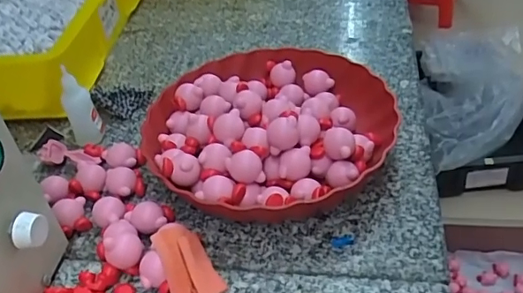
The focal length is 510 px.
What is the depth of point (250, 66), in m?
0.479
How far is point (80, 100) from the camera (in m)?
0.532
